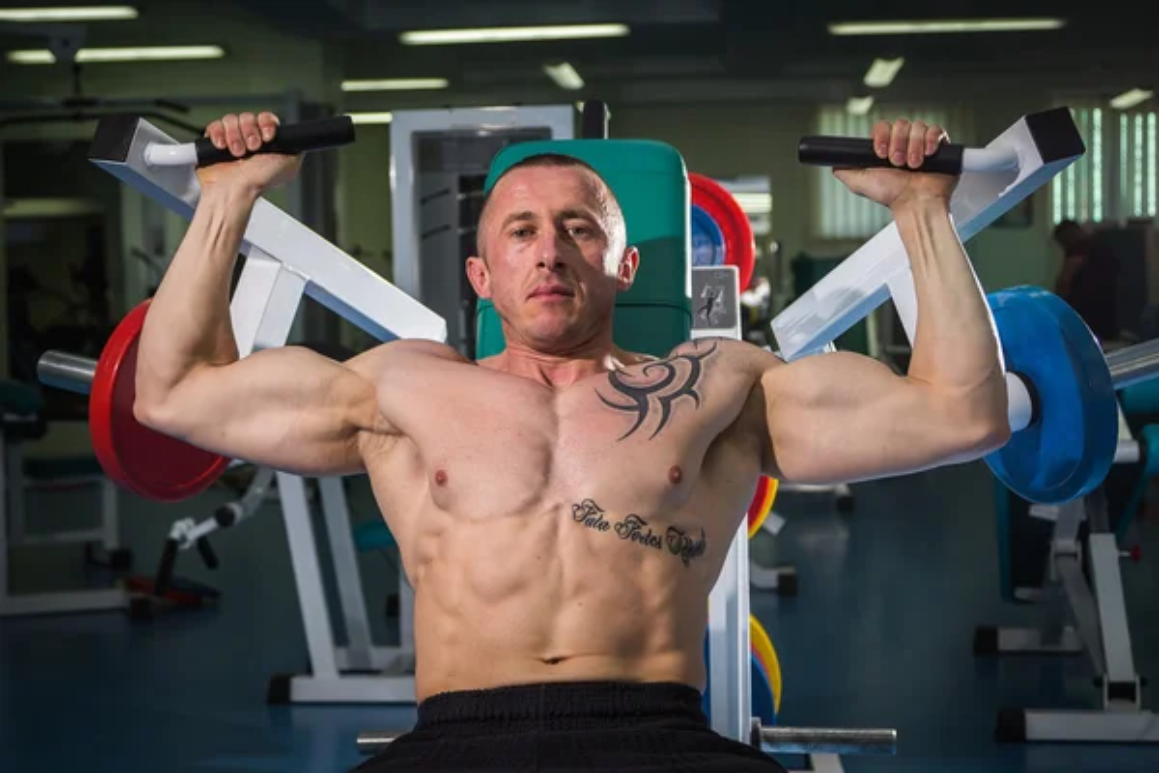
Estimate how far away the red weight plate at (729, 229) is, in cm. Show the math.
Edge pixels: (690, 172), (744, 291)
Real size ≈ 27.4 cm
Size in pixels = √((744 − 690)² + (291 − 172)²) = 131 px
Focal length ≈ 1360 px
Distance = focal length × real size / size in pixels = 1360 × 27.4 / 131 = 284.5 cm
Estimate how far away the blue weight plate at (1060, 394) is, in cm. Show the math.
Edge pixels: (1046, 289), (1044, 504)
Real size ≈ 29.9 cm
Size in pixels = √((1046 − 1044)² + (504 − 289)²) = 215 px
Distance = focal length × real size / size in pixels = 1360 × 29.9 / 215 = 189.1 cm
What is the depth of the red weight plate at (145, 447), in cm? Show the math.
Edge pixels: (115, 327), (197, 494)
Real size ≈ 27.6 cm
Size in pixels = √((197 − 115)² + (494 − 327)²) = 186 px
Distance = focal length × real size / size in pixels = 1360 × 27.6 / 186 = 201.8 cm
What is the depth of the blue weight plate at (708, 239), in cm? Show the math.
Edge pixels: (699, 206), (701, 266)
Real size ≈ 12.7 cm
Size in pixels = √((701 − 699)² + (266 − 206)²) = 60 px
Distance = focal length × real size / size in pixels = 1360 × 12.7 / 60 = 287.9 cm
